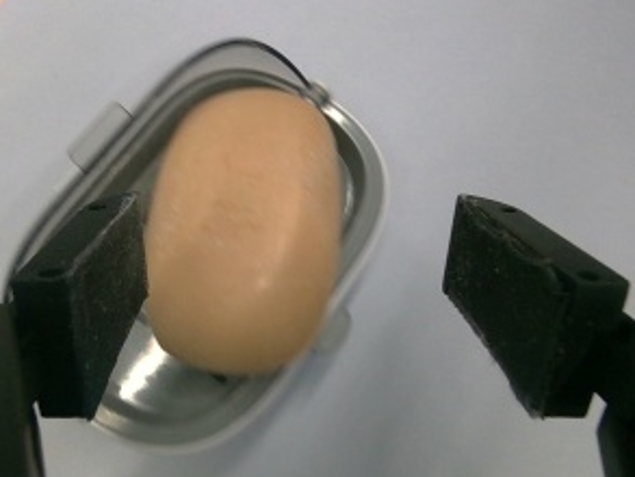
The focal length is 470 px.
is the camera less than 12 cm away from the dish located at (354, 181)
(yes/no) no
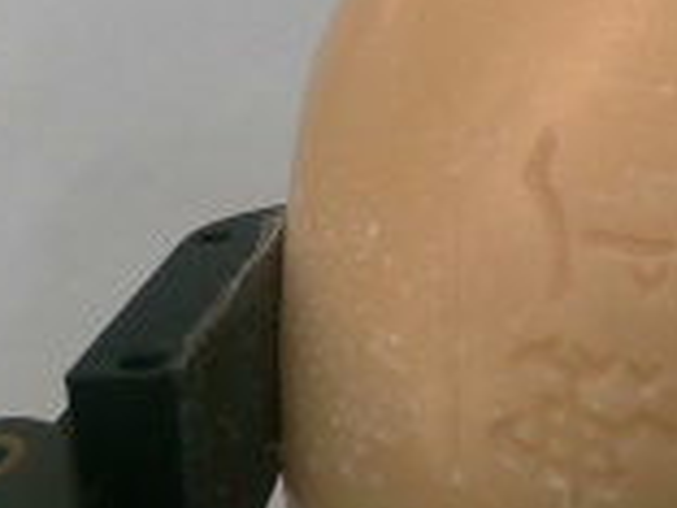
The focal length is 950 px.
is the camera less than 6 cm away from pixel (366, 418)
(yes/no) no
